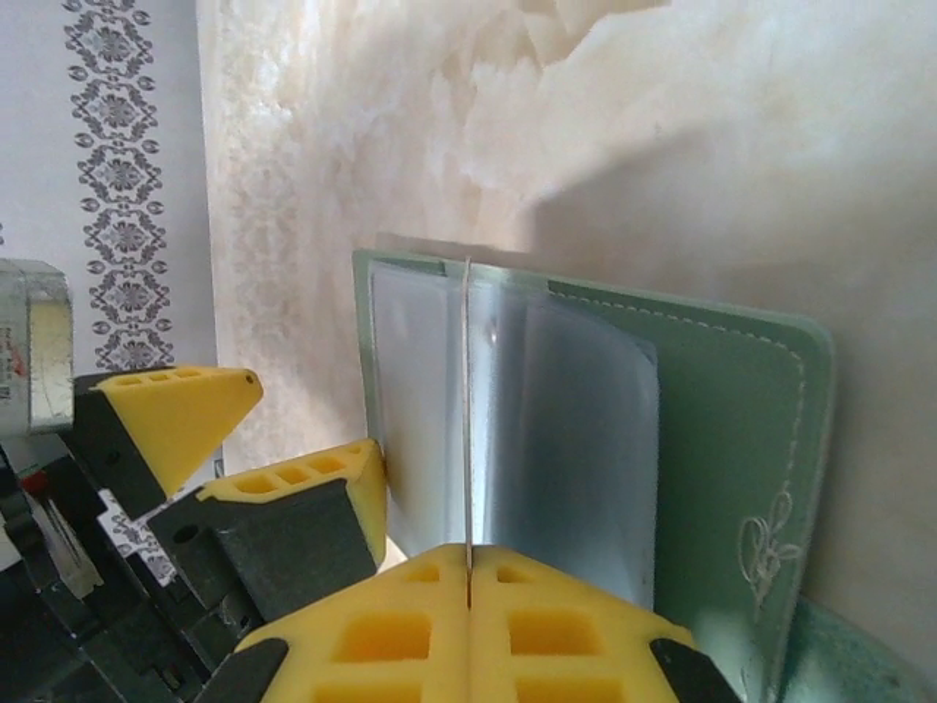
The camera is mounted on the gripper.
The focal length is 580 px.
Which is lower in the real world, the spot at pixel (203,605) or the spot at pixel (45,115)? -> spot at pixel (203,605)
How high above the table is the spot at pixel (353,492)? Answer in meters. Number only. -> 0.028
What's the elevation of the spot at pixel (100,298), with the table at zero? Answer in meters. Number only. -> 0.095
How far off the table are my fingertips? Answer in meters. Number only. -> 0.037
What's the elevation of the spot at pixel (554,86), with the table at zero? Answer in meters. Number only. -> 0.000
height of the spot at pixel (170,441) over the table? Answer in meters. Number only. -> 0.067
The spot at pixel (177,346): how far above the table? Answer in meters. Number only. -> 0.030
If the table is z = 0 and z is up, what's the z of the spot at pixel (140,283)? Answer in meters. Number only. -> 0.059
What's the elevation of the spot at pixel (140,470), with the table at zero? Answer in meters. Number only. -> 0.079
